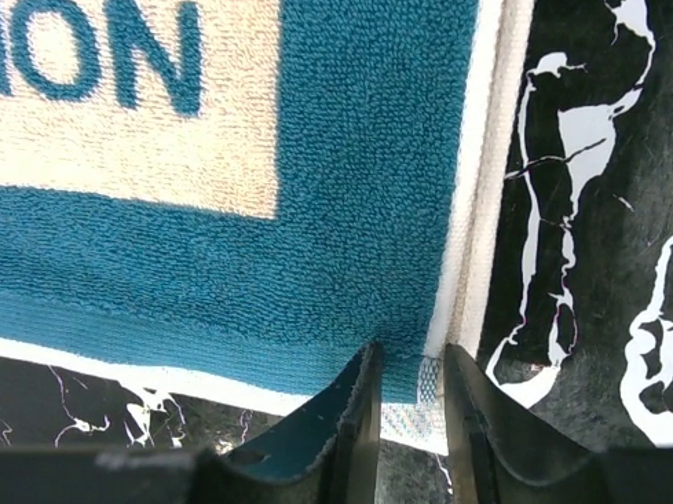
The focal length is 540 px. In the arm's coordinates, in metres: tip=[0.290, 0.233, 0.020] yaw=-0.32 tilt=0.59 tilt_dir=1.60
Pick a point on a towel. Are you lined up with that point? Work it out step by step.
Towel: pixel (234, 189)
Going straight down, the gripper lands at: (415, 351)
Error right in the image ≈ -0.048 m
Error up in the image ≈ 0.045 m
Image right, in the arm's axes = (cos(yaw), sin(yaw)) = (cos(-0.32), sin(-0.32)) = (0.949, -0.315)
Image up, in the arm's axes = (-sin(yaw), cos(yaw)) = (0.315, 0.949)
Move = error right * image right + error up * image up = -0.048 * (0.949, -0.315) + 0.045 * (0.315, 0.949) = (-0.031, 0.058) m
New position = tip + move = (0.290, 0.233) + (-0.031, 0.058) = (0.259, 0.291) m
Length of the move = sqrt((-0.031)^2 + 0.058^2) = 0.066 m
Lined up (within 0.02 m)? 0.066 >= 0.02, so no
